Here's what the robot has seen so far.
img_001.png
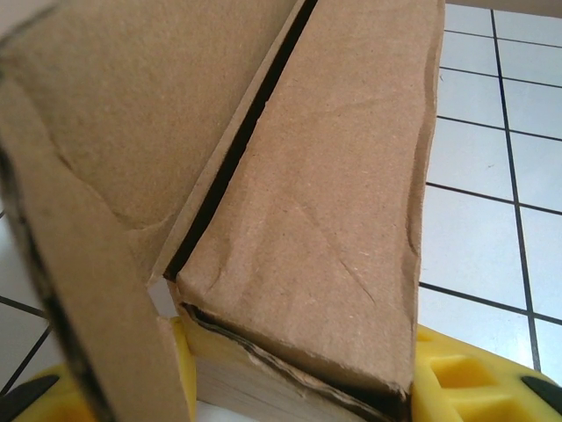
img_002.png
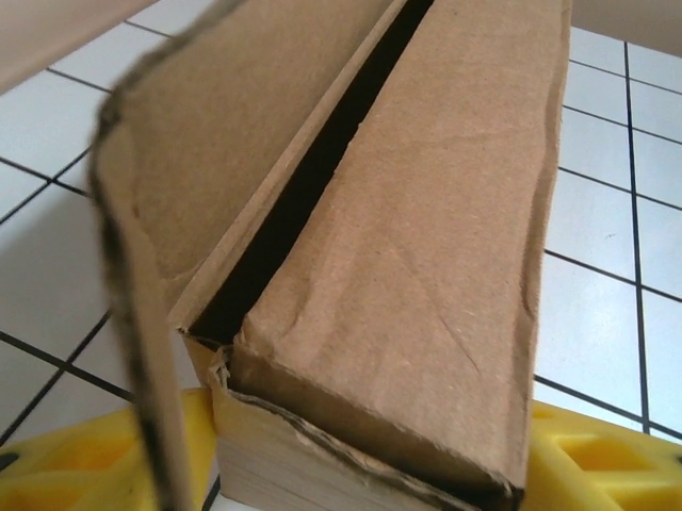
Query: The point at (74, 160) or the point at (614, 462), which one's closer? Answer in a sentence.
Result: The nearer one is the point at (614, 462).
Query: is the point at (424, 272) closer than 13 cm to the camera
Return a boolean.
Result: true
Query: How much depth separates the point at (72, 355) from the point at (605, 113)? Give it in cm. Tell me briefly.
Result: About 19.5 cm.
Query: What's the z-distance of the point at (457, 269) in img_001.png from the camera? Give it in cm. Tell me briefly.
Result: 25.1 cm, roughly.
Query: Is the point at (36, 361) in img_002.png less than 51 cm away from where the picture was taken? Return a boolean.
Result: true
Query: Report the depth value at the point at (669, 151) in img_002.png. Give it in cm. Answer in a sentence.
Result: The point at (669, 151) in img_002.png sits about 38.8 cm away.
